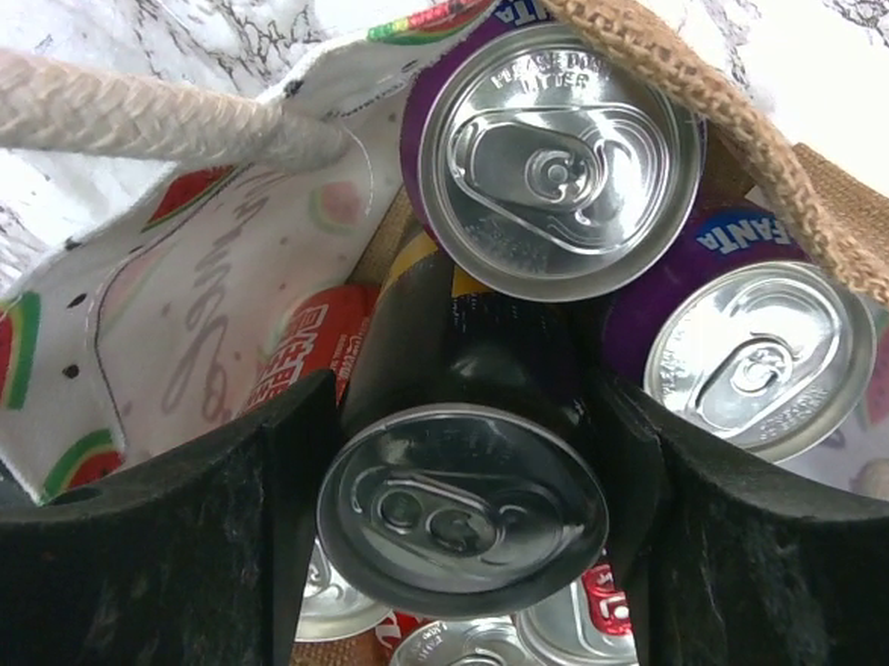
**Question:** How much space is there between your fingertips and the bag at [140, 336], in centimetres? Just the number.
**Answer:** 8

